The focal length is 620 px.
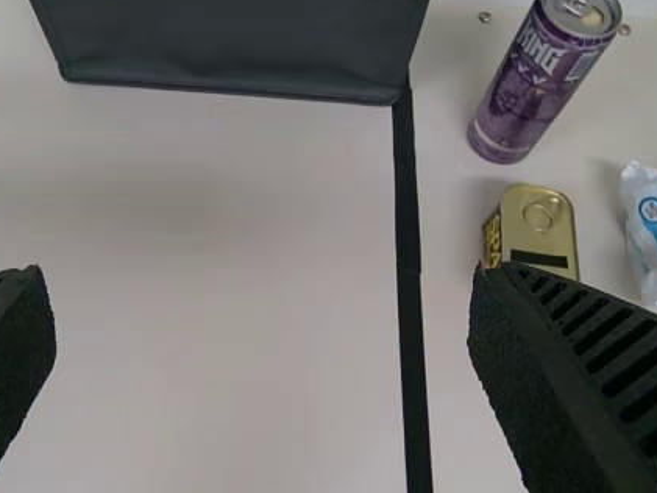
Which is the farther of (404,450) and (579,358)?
(404,450)

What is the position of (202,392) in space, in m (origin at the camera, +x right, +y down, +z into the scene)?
(-0.087, 0.101, 0.421)

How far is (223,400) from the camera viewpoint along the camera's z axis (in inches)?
16.54

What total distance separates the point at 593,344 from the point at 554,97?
1.288 feet

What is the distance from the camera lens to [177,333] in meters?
0.436

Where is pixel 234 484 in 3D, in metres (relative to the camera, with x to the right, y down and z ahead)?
(-0.061, 0.156, 0.398)

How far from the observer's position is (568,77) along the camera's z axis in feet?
1.383

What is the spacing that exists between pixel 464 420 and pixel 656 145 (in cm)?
31.7

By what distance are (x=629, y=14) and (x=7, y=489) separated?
27.05 inches

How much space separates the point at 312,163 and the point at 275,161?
31mm

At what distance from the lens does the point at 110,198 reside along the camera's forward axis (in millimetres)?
475

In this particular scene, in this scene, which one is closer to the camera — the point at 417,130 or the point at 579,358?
the point at 579,358

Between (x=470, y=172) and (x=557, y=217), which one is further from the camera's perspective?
(x=470, y=172)

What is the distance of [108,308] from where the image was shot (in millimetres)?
438

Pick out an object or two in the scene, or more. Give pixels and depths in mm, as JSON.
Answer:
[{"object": "purple can", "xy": [534, 80], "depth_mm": 433}, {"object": "yellow-and-black tin", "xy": [534, 230], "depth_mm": 453}]

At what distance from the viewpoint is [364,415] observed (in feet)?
1.401

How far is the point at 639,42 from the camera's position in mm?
610

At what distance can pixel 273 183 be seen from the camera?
49.6 centimetres
